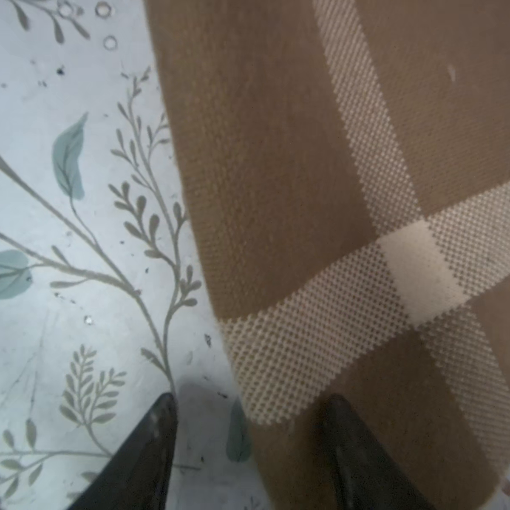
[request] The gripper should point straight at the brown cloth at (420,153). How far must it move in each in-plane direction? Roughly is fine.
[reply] In the wrist camera view, aligning the jaws with the brown cloth takes a move of 7 cm to the right and 7 cm up.
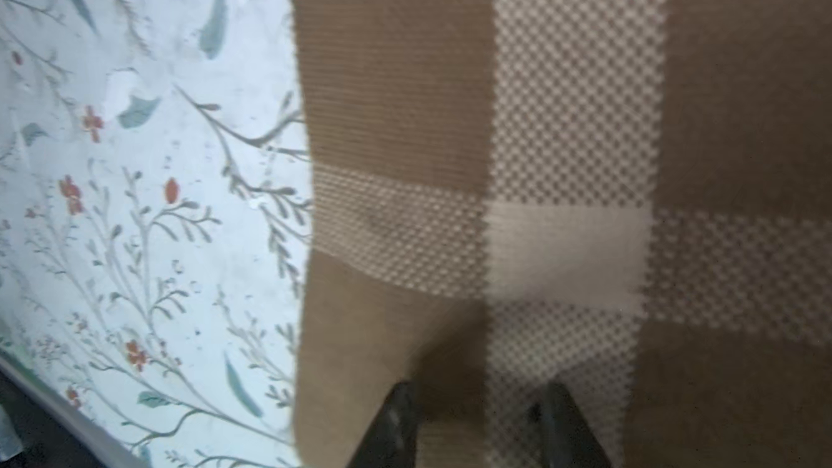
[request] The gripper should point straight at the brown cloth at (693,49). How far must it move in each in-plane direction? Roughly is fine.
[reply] In the wrist camera view, aligning the jaws with the brown cloth takes a move of 4 cm to the right and 7 cm up.
